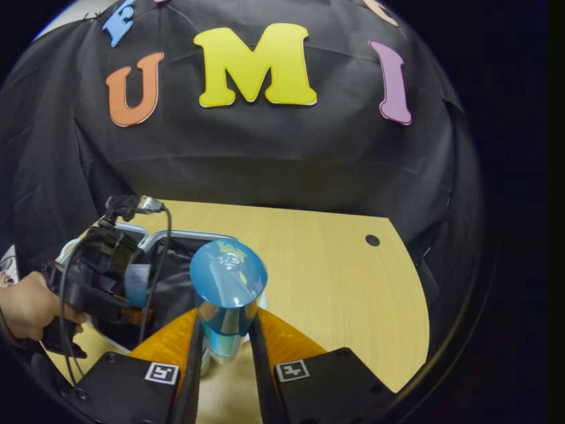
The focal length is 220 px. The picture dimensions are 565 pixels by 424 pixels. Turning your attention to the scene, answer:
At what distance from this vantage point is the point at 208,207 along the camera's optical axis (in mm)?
702

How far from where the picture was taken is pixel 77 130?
0.563m

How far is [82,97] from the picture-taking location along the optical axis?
488 millimetres

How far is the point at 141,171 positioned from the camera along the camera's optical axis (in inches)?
27.99

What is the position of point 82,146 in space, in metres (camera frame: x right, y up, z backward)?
(-0.917, 0.373, -0.603)

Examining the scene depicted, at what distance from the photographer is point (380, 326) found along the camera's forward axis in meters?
0.340

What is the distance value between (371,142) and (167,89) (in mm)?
713

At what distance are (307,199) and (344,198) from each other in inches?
5.31

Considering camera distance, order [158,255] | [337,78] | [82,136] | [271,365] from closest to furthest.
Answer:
[271,365]
[158,255]
[337,78]
[82,136]

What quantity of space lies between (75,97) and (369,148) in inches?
52.02

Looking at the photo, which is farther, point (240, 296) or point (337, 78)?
point (337, 78)

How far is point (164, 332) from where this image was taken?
0.292 feet

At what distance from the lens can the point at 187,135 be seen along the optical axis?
622 millimetres

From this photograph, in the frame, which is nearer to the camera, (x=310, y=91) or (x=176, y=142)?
(x=310, y=91)

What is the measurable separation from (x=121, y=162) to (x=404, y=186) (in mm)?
1154

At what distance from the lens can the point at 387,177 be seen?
0.655m

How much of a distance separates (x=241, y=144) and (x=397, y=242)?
0.608 metres

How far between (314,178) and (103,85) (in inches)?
38.99

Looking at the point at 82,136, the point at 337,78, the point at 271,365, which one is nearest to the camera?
the point at 271,365

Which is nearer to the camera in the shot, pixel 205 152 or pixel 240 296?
pixel 240 296

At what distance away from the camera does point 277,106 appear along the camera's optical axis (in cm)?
55.8

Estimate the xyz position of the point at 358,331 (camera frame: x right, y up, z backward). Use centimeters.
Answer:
(17.1, -26.3, -33.6)

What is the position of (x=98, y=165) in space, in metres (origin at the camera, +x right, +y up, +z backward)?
(-0.876, 0.271, -0.701)
